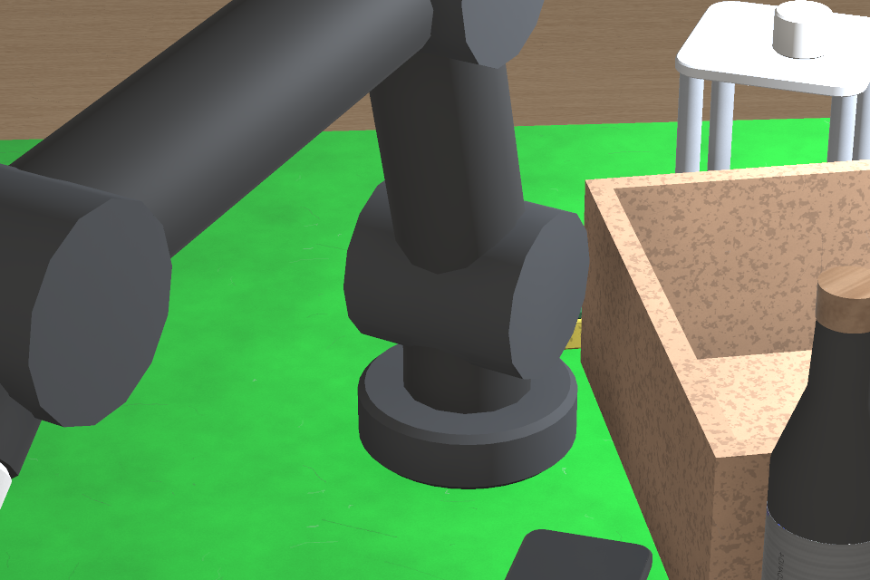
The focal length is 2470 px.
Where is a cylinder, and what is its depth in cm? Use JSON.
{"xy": [802, 30], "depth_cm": 153.5}
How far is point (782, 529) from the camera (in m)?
1.107
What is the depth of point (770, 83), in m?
1.524
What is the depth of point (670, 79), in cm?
359.9
